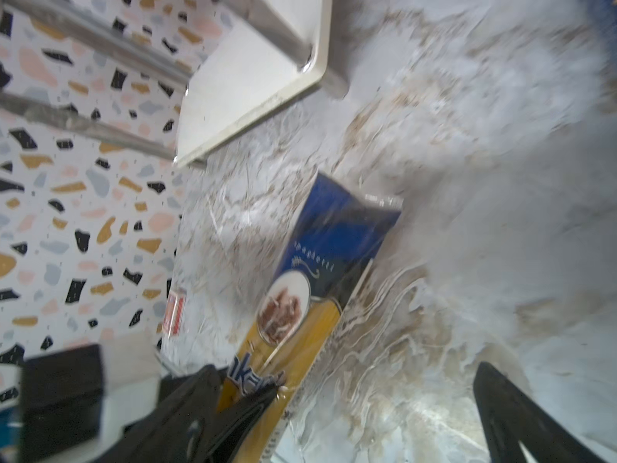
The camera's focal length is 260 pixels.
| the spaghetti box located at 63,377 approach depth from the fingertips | 1.0 cm |
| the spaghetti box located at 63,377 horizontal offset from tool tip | left: 11.7 cm |
